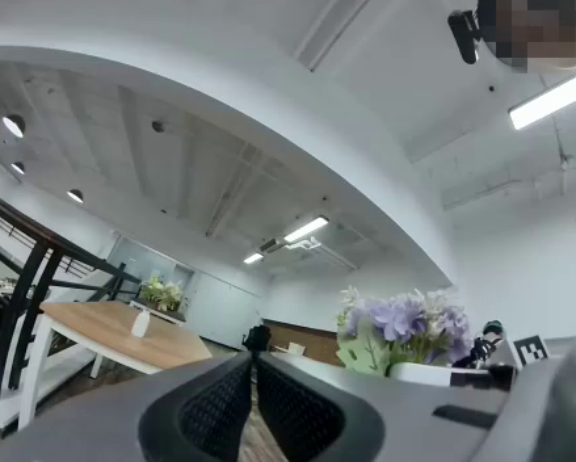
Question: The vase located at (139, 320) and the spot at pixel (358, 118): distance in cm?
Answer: 234 centimeters

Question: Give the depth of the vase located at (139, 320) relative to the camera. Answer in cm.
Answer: 65 centimeters

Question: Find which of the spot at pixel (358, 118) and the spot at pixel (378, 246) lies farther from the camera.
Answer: the spot at pixel (378, 246)

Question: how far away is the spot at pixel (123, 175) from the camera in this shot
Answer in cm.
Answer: 371 centimeters

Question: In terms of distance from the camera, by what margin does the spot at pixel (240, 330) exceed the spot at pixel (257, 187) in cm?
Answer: 186 centimeters

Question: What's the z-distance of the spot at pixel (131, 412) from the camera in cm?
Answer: 3 centimeters

